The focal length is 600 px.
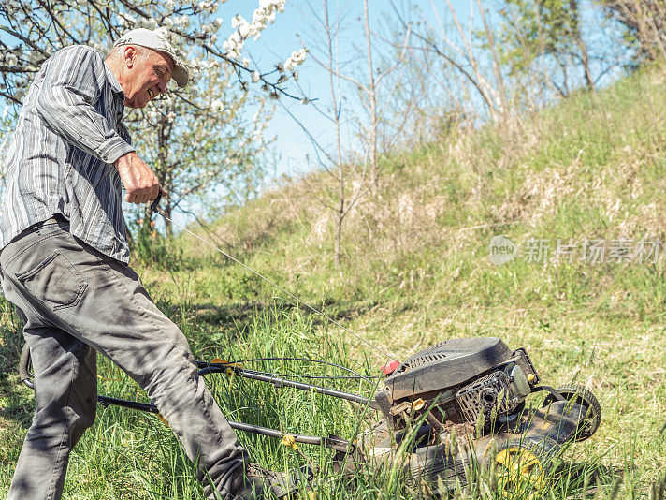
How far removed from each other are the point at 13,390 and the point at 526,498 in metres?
3.96

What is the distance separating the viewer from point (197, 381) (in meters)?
2.20

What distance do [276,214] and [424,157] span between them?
94.6 inches

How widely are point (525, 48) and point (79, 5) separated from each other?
5.87 m

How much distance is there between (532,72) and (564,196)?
2239mm

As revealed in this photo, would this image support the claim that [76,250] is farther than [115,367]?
No

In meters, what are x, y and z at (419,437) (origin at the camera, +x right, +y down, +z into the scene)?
(0.35, 0.76, 2.44)

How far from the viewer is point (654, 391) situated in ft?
12.9

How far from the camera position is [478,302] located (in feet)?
18.9

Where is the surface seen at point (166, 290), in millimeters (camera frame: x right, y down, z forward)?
(-1725, 423, 6194)

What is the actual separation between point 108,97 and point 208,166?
266 inches

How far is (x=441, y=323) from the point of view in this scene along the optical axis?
17.7 feet

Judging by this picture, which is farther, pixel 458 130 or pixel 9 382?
pixel 458 130

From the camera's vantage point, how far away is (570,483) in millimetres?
2476

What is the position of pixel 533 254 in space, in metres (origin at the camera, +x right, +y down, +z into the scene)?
(2.06, 0.04, 6.18)

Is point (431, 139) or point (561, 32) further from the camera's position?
point (561, 32)

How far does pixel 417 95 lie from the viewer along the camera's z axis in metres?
8.19

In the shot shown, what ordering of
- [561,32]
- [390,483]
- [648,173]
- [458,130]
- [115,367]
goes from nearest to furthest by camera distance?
[390,483]
[115,367]
[648,173]
[458,130]
[561,32]

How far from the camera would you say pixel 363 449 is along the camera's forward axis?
2.17 metres

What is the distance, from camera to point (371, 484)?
2.08 meters

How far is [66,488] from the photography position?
2.83m

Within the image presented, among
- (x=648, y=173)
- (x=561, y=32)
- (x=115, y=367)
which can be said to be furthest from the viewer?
(x=561, y=32)

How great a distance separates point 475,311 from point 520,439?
3519mm
